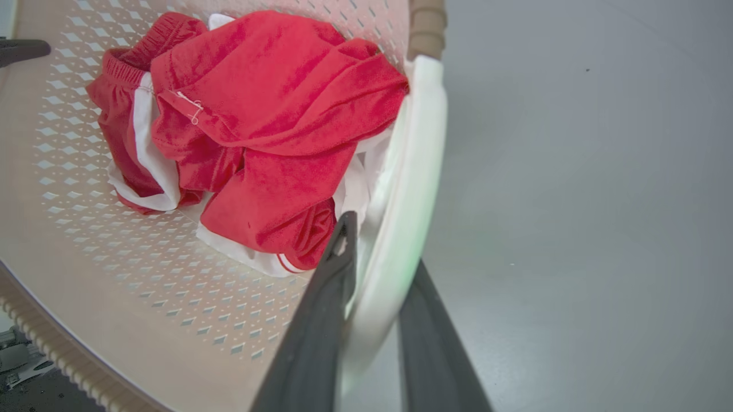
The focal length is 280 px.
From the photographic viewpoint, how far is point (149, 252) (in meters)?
0.229

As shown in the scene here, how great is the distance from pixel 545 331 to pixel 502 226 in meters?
0.099

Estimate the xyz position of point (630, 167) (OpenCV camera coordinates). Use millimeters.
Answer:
(221, -29, 229)

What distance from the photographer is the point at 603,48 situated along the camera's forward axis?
0.235 meters

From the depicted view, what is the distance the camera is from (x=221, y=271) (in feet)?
0.764

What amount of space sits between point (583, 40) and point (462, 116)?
4.62 inches

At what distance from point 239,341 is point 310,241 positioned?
81 mm

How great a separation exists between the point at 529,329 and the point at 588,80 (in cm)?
22.5

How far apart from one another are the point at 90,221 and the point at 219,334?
0.155 metres

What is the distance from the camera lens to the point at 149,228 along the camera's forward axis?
9.73 inches

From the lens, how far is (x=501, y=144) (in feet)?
0.859

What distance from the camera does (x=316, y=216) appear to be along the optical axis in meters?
0.215

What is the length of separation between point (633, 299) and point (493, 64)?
23.8cm

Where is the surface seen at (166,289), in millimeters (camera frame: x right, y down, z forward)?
(-147, 65, 207)

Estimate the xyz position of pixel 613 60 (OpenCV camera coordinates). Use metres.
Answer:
(0.211, -0.121, 0.232)

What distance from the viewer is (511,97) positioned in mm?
259

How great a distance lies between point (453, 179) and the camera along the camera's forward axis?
27.6 cm

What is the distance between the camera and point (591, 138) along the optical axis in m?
0.238
